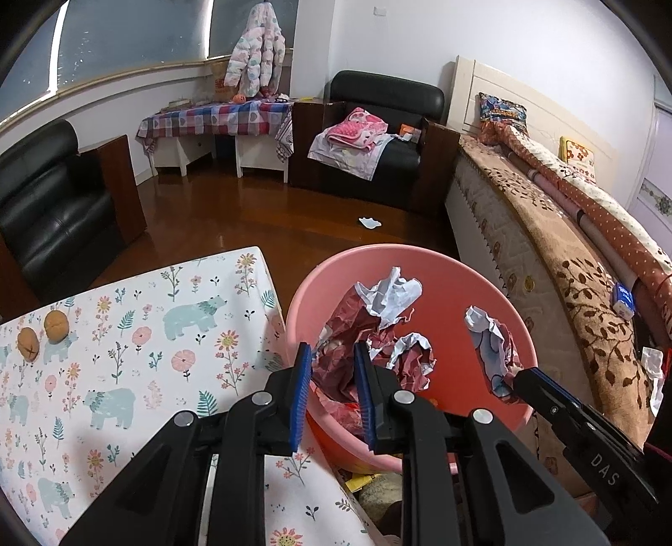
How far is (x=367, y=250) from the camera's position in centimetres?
25.7

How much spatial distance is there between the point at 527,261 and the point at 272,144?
147.0 centimetres

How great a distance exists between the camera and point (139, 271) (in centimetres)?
90.7

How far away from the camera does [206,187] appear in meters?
1.495

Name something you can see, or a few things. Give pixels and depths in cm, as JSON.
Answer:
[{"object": "bed", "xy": [546, 235], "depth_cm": 44.4}, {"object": "floral bear cloth", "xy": [147, 336], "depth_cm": 19.5}, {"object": "white scrap", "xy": [370, 223], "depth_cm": 128.1}, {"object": "pink bin", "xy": [399, 251], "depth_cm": 26.7}, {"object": "large crumpled red-and-white paper ball", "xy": [370, 328], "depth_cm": 12.5}]

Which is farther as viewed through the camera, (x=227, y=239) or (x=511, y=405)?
(x=227, y=239)

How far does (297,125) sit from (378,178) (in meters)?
0.538

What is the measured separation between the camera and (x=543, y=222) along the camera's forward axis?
19.09 inches

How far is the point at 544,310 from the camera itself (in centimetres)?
40.3

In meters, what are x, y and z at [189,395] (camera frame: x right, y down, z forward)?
(-0.113, 0.086, 0.167)

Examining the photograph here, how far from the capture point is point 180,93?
59.15 inches

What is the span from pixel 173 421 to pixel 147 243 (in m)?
1.345

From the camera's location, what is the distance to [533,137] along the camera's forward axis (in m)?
1.237

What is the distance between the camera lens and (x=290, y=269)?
101.1cm

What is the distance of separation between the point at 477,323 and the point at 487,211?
78.4cm

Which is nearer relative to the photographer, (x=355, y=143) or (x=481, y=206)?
(x=481, y=206)

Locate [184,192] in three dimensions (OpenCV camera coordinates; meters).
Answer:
(-1.003, -0.623, 1.448)

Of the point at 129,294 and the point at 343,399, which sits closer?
the point at 343,399
